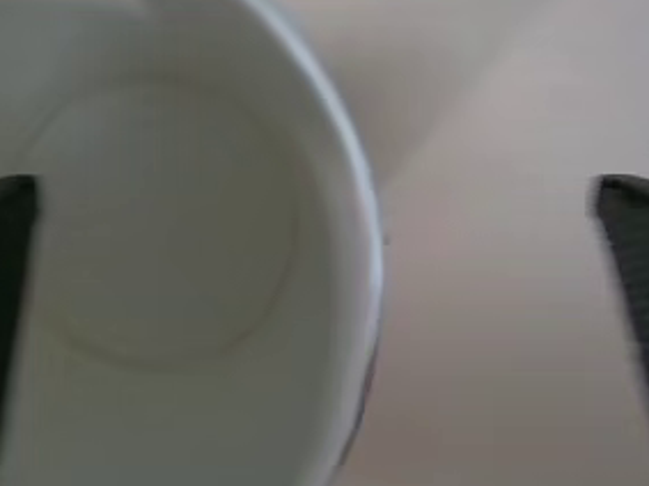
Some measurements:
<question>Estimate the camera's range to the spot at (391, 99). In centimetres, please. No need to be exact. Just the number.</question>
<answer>17</answer>
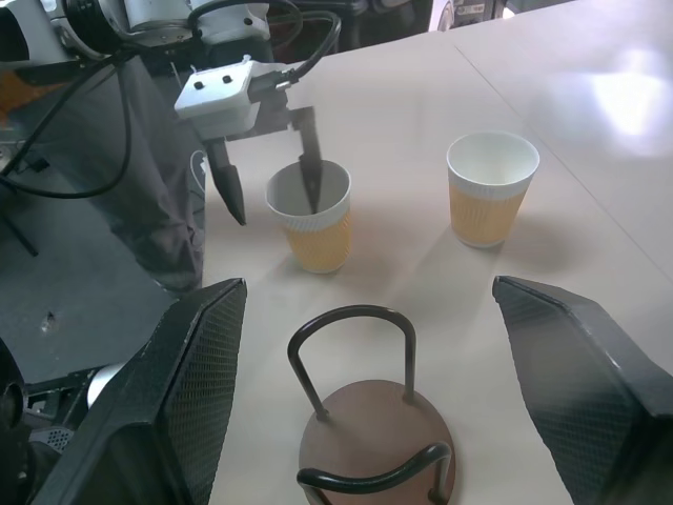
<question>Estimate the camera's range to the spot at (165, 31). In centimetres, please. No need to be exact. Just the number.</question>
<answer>30</answer>
